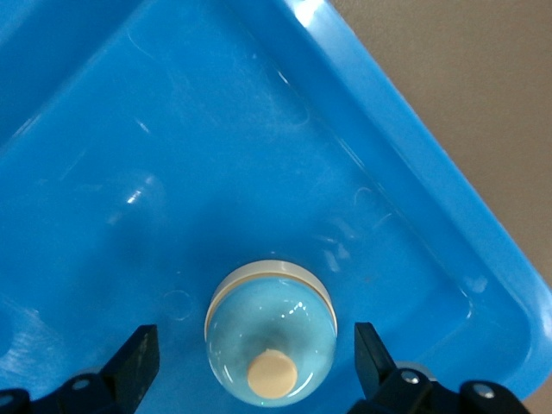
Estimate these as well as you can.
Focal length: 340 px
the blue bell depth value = 5.4 inches
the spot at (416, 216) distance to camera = 5.9 inches
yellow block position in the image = No yellow block in view
